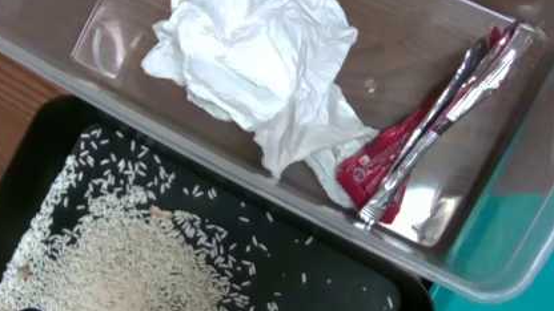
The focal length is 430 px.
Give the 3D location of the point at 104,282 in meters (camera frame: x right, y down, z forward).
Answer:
(-0.120, 0.088, 0.290)

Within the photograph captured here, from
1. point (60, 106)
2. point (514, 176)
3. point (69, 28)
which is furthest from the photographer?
point (69, 28)

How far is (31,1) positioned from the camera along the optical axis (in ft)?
0.86

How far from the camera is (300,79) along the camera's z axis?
260 mm

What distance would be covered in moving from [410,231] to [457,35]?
134mm

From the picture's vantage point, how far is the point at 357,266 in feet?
0.92

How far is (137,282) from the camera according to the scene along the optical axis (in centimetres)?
28.8

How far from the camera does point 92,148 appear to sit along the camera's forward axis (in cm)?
30.5

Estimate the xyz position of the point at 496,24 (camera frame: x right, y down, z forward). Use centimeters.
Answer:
(14.3, -8.5, 29.3)

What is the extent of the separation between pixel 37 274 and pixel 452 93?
296 mm

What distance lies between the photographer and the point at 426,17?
0.30m

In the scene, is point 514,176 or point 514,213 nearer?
point 514,213

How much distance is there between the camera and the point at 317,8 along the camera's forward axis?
0.932 feet

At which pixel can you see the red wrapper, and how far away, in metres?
(424, 134), 0.247 metres

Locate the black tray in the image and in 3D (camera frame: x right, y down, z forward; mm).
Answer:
(344,307), at (43, 99, 276)

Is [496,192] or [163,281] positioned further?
[163,281]

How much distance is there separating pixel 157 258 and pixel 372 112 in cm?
17.6

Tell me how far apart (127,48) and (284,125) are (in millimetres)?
139

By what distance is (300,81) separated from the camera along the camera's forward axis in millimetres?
260

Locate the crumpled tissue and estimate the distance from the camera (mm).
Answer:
(257, 48), 270 mm

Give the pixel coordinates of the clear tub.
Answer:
(5,40)
